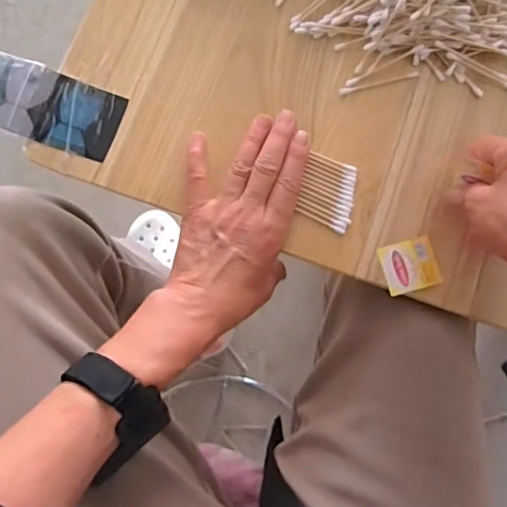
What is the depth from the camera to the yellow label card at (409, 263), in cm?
43.0
